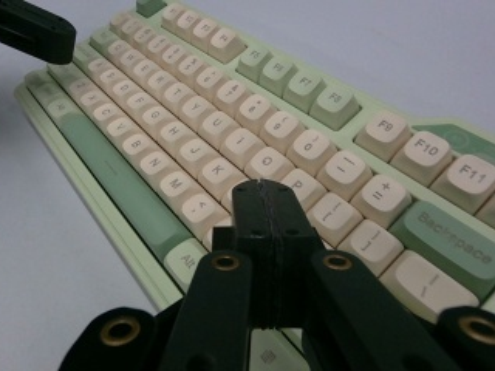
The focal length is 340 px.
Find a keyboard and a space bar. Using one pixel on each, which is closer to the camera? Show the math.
Keyboard: at (181, 112), depth ≈ 18.8 cm
Space bar: at (163, 232), depth ≈ 14.8 cm
Compare the depths: 14.8 < 18.8
Answer: space bar
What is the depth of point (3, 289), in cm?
17.8
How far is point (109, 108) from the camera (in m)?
0.201
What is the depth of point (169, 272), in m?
0.144
